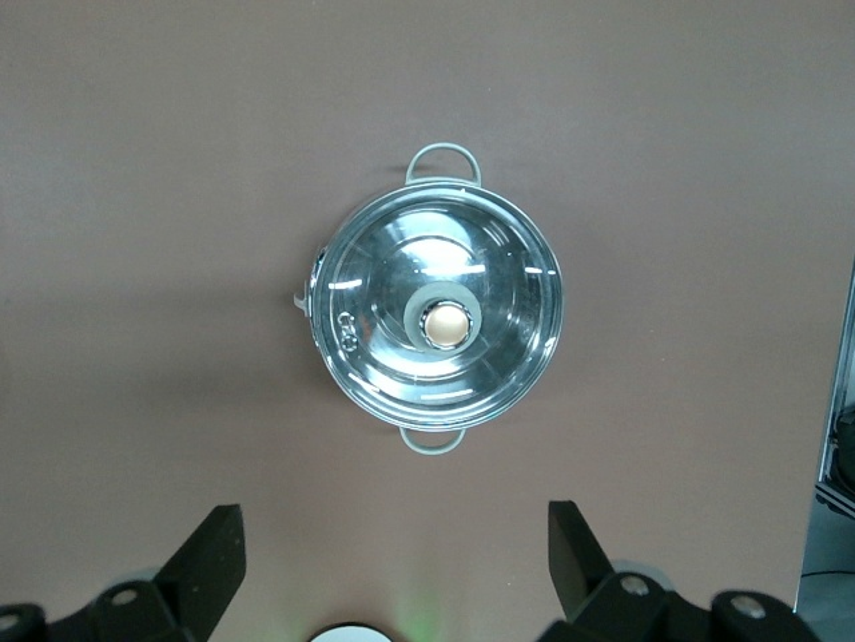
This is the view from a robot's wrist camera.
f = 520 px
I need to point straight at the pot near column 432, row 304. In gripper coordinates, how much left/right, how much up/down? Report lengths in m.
Go 0.015 m right and 0.043 m up.
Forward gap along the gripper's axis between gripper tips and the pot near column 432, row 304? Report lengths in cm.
29.2 cm more.
